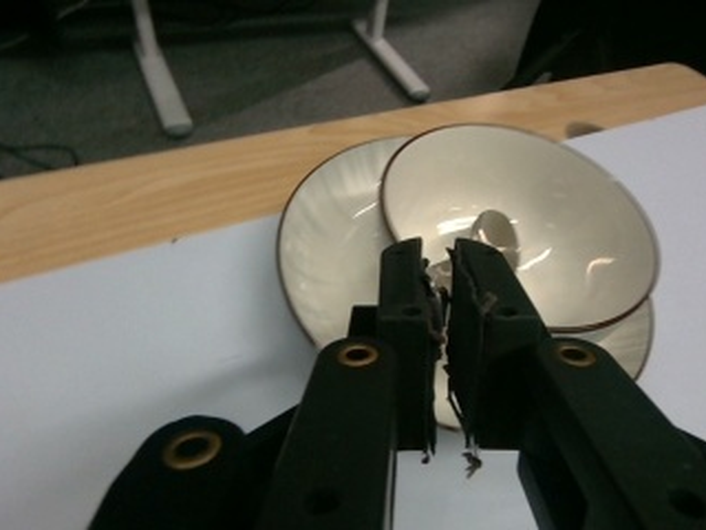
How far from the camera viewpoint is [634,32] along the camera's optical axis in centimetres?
115.4

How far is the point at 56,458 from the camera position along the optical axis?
0.592ft

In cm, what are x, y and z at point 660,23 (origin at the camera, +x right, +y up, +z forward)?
(73.2, 57.6, 107.2)

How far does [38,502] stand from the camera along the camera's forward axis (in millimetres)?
171

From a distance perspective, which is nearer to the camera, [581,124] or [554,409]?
[554,409]

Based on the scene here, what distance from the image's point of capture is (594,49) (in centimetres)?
130.1

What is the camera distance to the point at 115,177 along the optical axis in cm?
30.2

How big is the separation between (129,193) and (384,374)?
27.2cm

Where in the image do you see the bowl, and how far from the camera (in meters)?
(565, 219), 0.215 meters

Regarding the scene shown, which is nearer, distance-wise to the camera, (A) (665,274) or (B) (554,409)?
(B) (554,409)

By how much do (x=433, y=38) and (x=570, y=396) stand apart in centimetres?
196.8

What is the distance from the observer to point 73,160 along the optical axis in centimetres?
119.0

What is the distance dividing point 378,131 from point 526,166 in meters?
0.17

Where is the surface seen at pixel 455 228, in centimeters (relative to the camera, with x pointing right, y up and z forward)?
(4.9, 1.7, 22.5)

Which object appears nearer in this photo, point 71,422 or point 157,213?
point 71,422

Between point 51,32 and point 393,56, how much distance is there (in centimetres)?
96.8

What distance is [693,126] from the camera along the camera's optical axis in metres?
0.40

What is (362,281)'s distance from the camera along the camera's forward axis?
236mm
